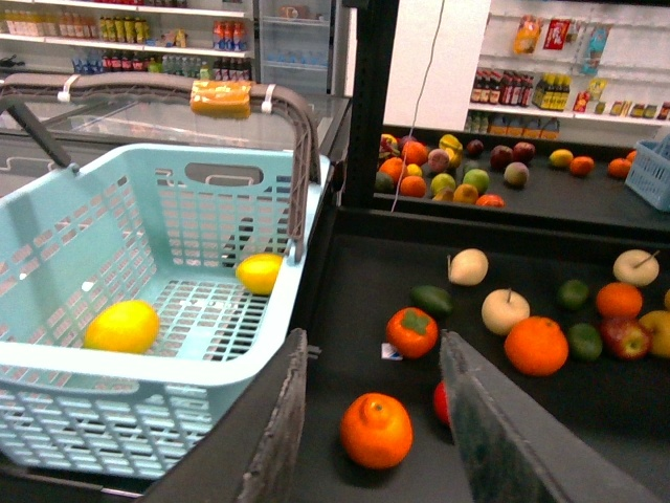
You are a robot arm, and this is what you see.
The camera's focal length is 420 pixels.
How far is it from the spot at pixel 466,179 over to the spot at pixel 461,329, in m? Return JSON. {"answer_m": 0.686}
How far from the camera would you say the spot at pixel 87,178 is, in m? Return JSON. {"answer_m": 0.470}
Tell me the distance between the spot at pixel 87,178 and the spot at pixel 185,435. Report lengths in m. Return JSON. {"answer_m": 0.326}
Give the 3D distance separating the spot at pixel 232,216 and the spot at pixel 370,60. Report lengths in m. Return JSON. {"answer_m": 0.515}
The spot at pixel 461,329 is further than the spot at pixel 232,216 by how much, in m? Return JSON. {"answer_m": 0.220}
